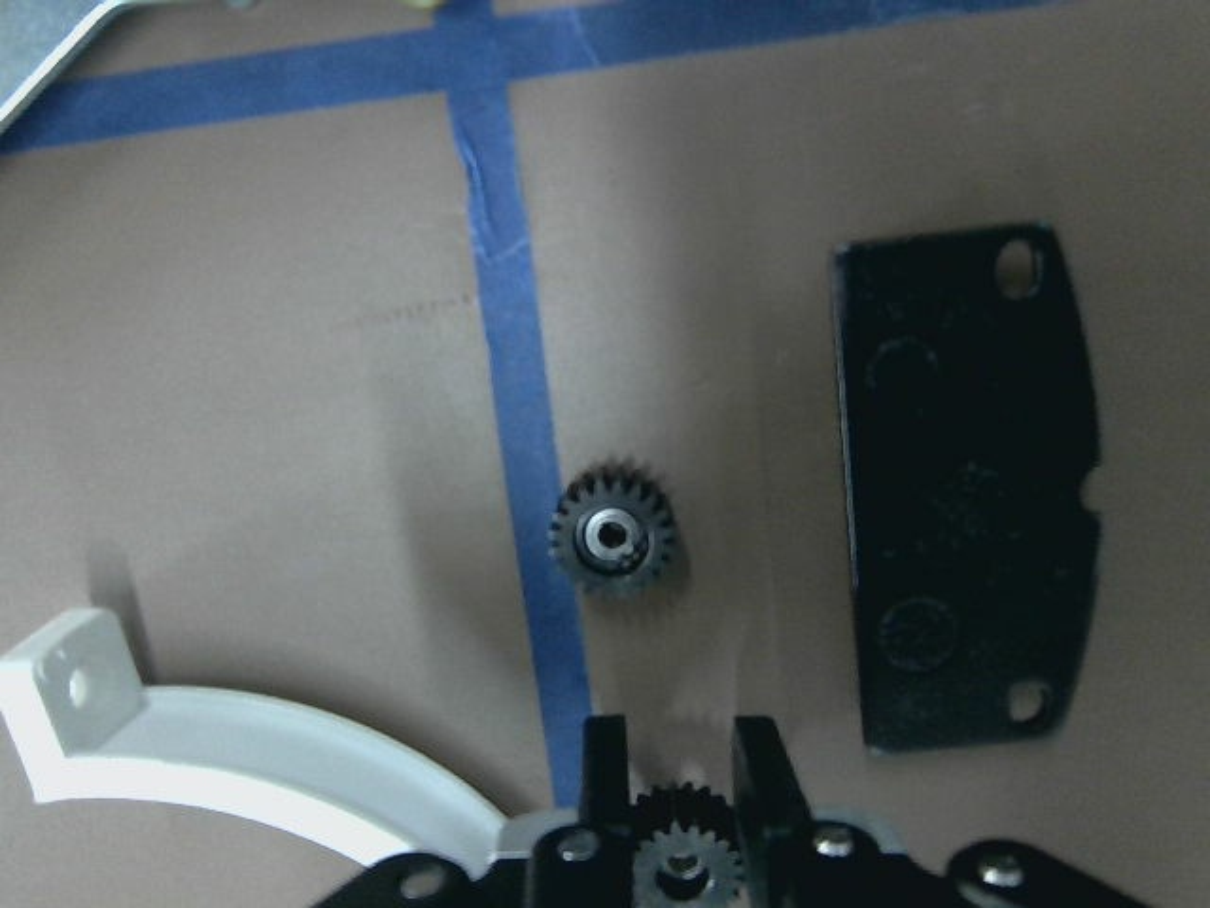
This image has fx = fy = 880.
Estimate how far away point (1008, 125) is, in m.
0.142
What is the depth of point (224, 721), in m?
0.159
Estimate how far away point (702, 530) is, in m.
0.159
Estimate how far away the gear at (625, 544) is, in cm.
15.6
